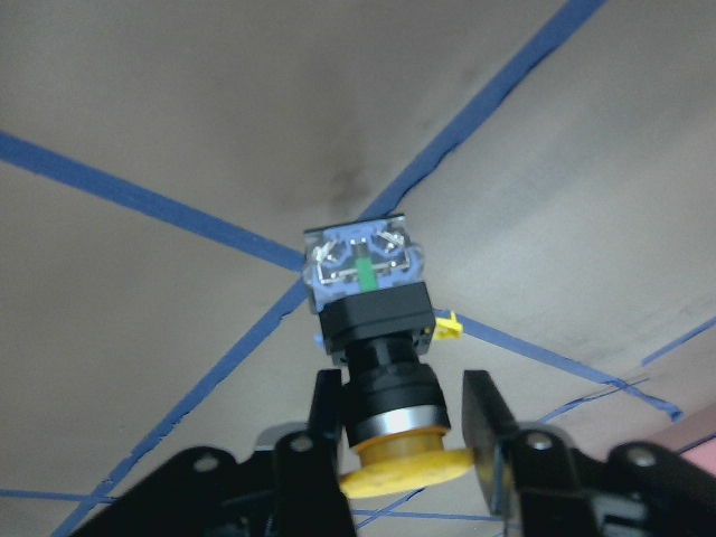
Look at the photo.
Query: Looking at this photo, is the spot at (x=536, y=84) or the spot at (x=586, y=274) farther from where the picture was taken? Return JSON.
Result: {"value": "spot at (x=586, y=274)"}
Query: Looking at this photo, is the spot at (x=611, y=113) or the spot at (x=464, y=31) farther from where the picture was taken? Return JSON.
Result: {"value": "spot at (x=611, y=113)"}
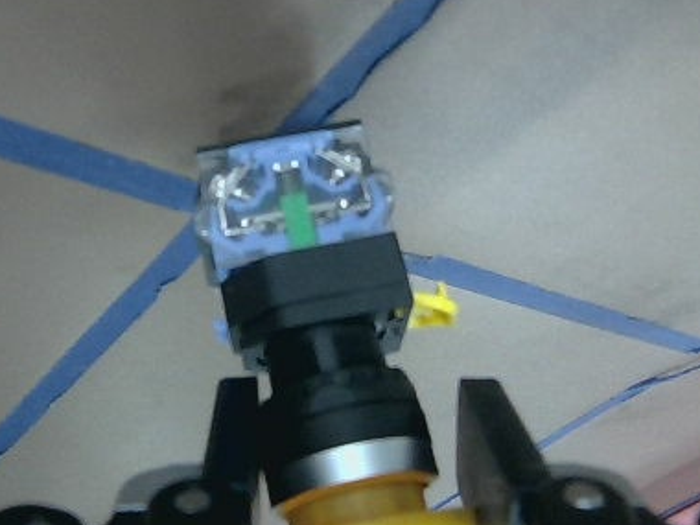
Query: Looking at this photo, is the spot at (x=17, y=96) or the spot at (x=513, y=104) farther from where the picture was taken? Return JSON.
Result: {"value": "spot at (x=513, y=104)"}
Query: Looking at this photo, is the spot at (x=163, y=457) or the spot at (x=489, y=116) farther from where the picture was taken? Return JSON.
Result: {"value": "spot at (x=163, y=457)"}
